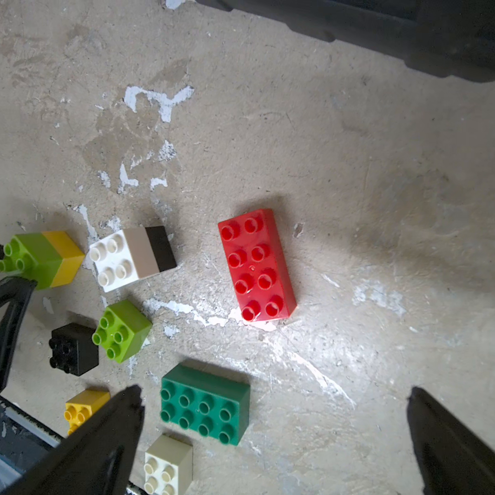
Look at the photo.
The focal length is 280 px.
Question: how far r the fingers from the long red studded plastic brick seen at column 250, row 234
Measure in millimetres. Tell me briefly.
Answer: approx 92 mm

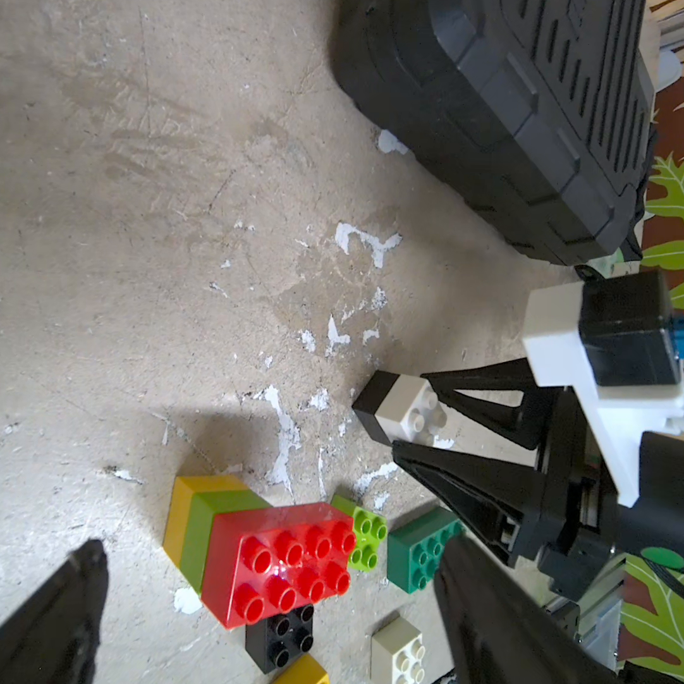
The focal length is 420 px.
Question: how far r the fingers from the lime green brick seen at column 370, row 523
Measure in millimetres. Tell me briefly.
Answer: approx 173 mm

